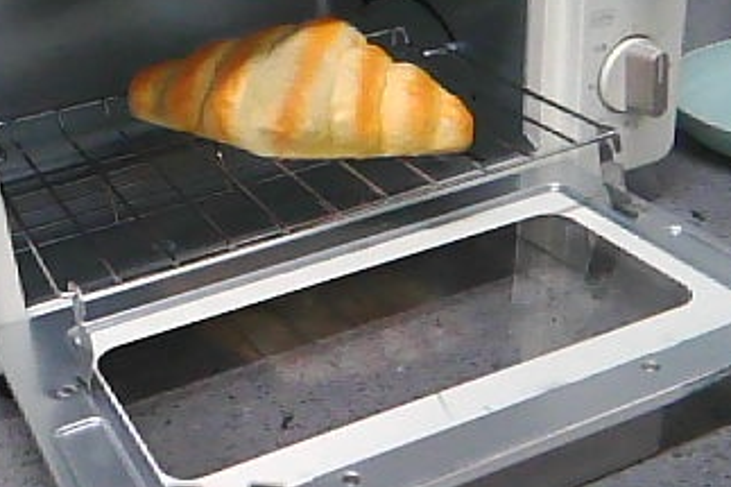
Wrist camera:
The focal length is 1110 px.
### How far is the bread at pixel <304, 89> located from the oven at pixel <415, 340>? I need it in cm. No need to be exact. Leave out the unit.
12

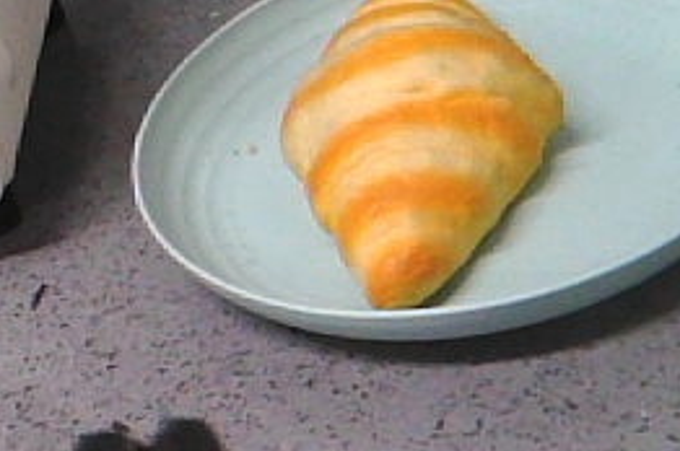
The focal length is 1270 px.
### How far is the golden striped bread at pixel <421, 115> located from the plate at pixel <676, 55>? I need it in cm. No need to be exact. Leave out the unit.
10

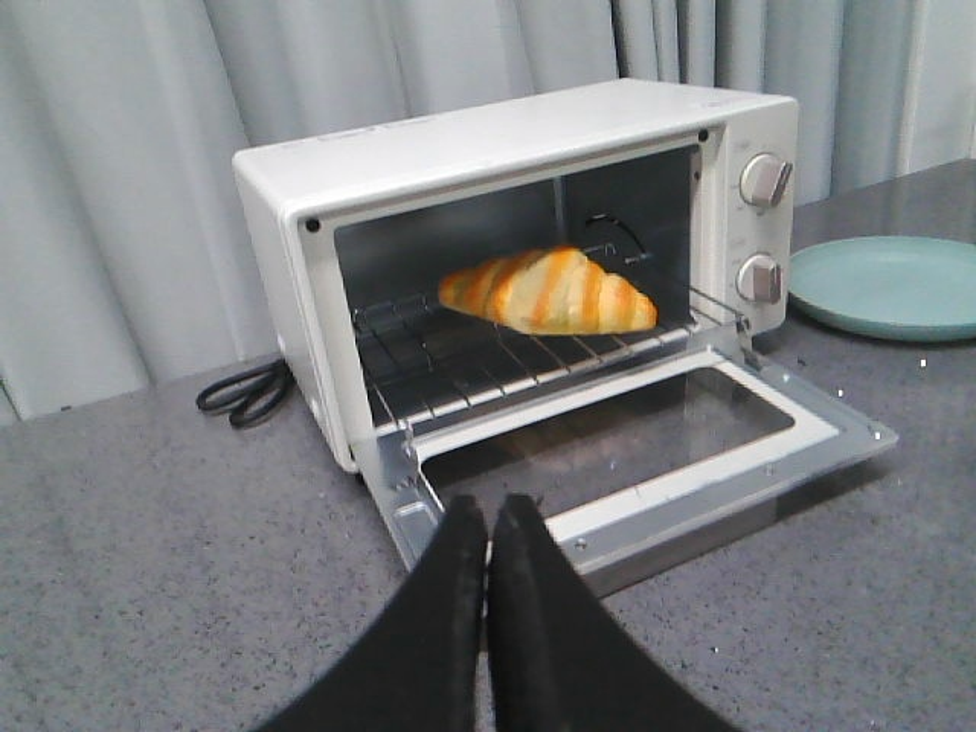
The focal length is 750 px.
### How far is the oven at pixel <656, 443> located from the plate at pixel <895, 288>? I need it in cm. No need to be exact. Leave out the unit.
32

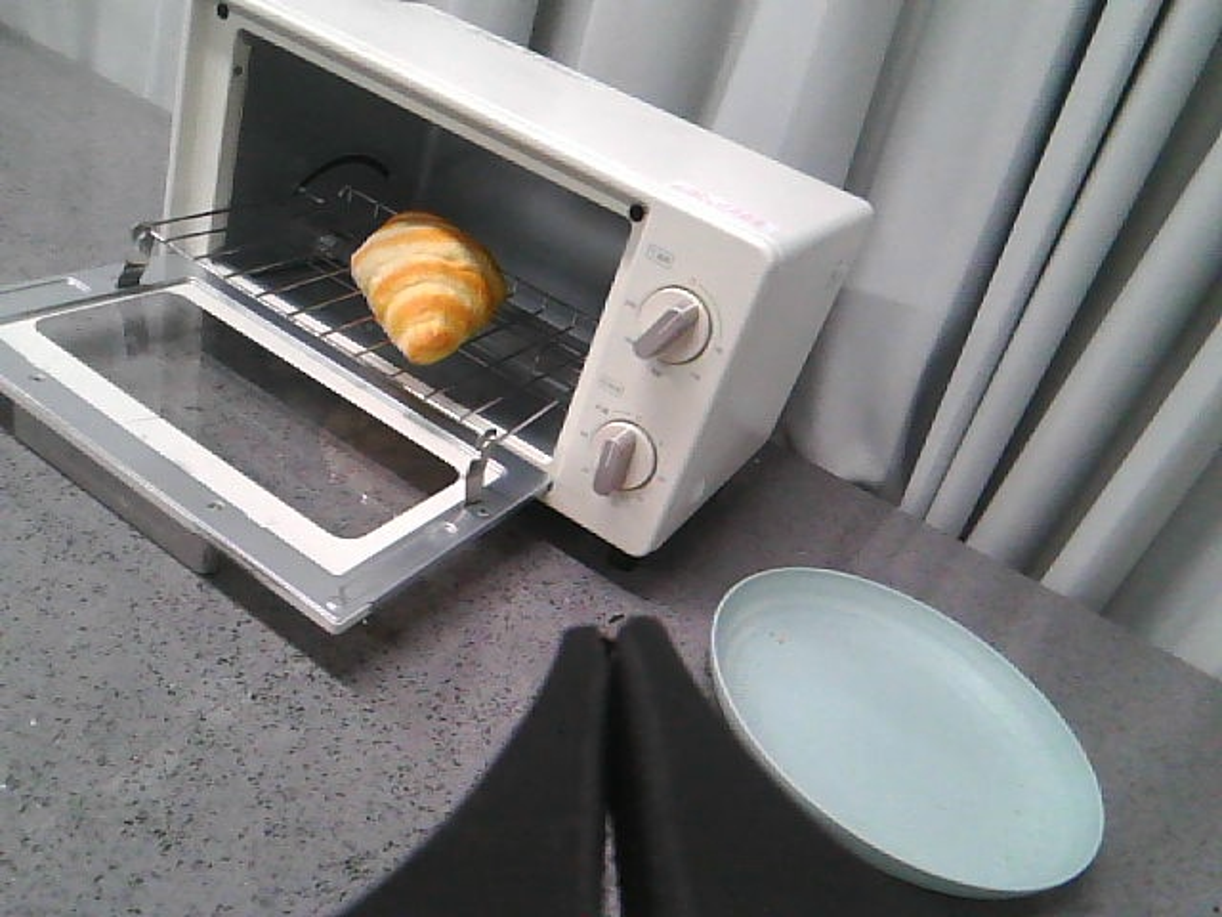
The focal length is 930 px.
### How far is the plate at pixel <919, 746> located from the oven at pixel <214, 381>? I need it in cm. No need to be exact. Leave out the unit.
43

